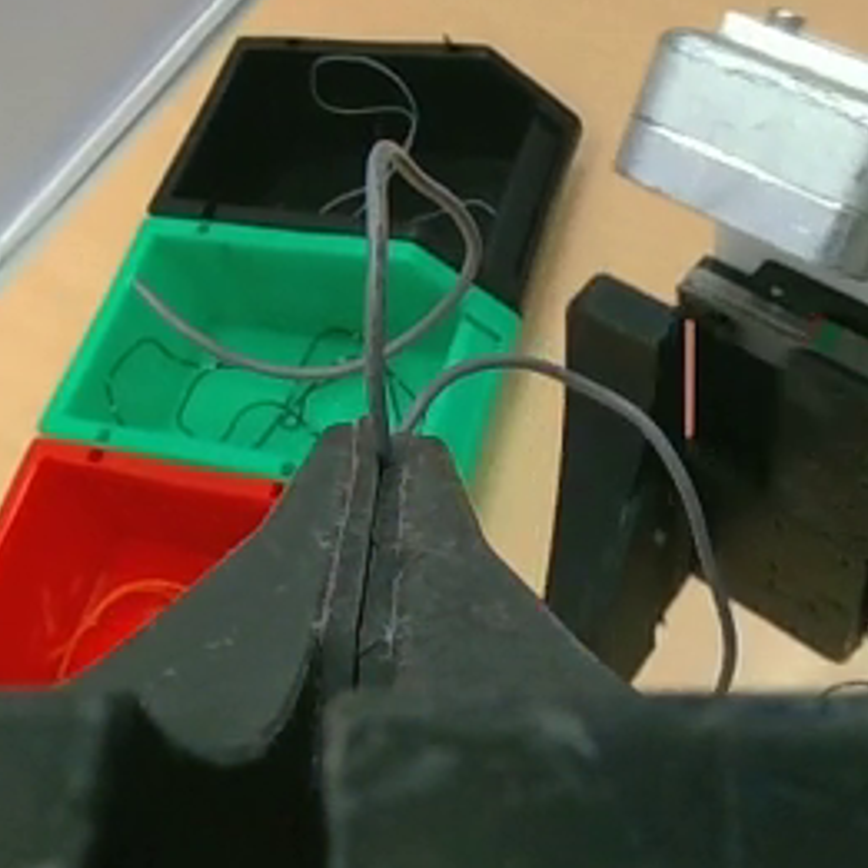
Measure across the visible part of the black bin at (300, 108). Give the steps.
Real size ≈ 18.3 cm
Edges: (206, 101), (557, 192)
Size in pixels = √((557 - 206)² + (192 - 101)²) = 363 px
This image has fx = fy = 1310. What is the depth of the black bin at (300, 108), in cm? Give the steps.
Distance = focal length · real size / size in pixels = 1310 · 18.3 / 363 = 66.0 cm
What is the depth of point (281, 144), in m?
0.709
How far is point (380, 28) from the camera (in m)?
0.774
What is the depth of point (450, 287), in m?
0.575
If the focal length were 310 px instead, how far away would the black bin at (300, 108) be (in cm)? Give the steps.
Distance = focal length · real size / size in pixels = 310 · 18.3 / 363 = 15.6 cm
